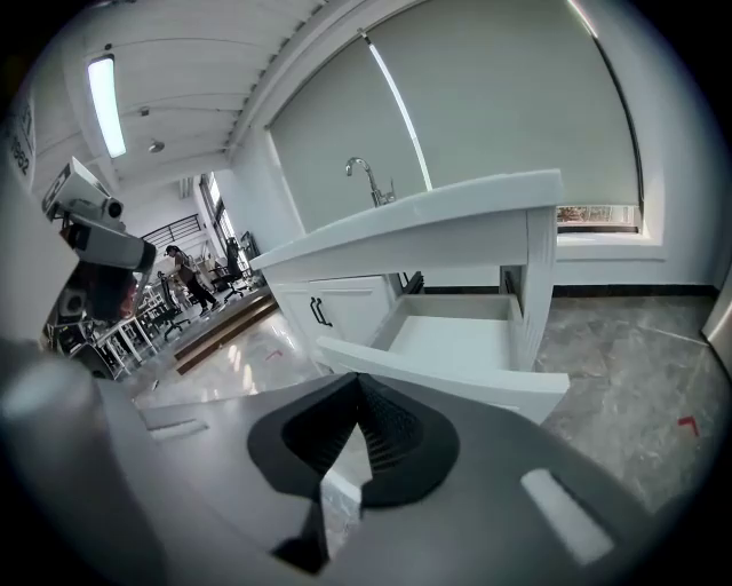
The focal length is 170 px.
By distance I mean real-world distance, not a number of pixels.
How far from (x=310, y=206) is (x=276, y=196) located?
54.7 centimetres

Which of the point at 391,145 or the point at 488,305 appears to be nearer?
the point at 488,305

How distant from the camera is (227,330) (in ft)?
6.87

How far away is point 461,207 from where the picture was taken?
0.22 meters

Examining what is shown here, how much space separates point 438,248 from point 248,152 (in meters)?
3.19

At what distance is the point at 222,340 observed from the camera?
194.8cm

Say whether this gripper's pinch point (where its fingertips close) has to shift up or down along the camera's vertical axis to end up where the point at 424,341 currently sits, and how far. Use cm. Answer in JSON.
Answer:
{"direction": "down", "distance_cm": 5.6}

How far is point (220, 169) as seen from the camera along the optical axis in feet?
7.26

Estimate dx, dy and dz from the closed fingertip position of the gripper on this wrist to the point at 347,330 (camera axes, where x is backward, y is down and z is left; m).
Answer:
(-0.516, 0.089, 0.052)

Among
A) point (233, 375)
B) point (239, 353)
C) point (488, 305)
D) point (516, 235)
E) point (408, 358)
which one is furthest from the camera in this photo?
point (239, 353)

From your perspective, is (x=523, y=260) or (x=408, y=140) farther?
(x=408, y=140)

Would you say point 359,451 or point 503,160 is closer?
point 359,451

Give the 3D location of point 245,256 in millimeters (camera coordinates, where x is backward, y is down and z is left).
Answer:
(-3275, -749, 2542)

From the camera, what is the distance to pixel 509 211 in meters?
0.21

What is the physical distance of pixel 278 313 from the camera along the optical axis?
2.34 m

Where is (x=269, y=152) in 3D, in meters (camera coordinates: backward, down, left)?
(-1.854, -1.941, 1.311)

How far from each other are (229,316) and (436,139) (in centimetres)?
335.5

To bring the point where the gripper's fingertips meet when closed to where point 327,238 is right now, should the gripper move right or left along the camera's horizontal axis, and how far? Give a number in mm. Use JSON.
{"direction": "left", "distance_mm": 79}

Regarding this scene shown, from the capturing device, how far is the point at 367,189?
158.1cm

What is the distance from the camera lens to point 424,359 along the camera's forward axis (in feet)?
1.02

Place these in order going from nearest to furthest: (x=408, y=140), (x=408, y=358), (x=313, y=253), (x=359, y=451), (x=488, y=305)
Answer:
(x=408, y=358), (x=488, y=305), (x=313, y=253), (x=359, y=451), (x=408, y=140)

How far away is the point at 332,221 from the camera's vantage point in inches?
79.20

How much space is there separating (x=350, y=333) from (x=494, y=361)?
0.47 metres

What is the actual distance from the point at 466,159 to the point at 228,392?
2.69m

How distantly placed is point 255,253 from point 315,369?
293.1 cm

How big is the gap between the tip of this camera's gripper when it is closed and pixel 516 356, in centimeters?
26.3

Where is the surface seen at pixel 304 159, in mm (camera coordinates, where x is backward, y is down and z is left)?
(-1737, -1599, 707)
